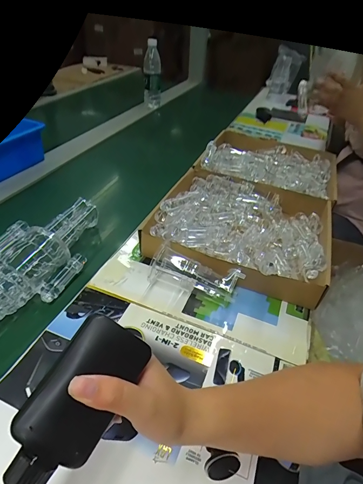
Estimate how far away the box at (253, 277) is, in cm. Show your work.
Endpoints: (139, 225), (329, 283)
Real size: about 37.5 cm
Size in pixels = sqrt((329 - 139)^2 + (283 - 225)^2) = 199 px
Focal length: about 310 px
Depth = focal length * real size / size in pixels = 310 * 37.5 / 199 = 58.4 cm
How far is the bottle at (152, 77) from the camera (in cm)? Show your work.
Endpoints: (152, 37), (152, 108)
Real size: about 27.7 cm
Size in pixels = 108 - 37 = 71 px
Depth = focal length * real size / size in pixels = 310 * 27.7 / 71 = 120.9 cm
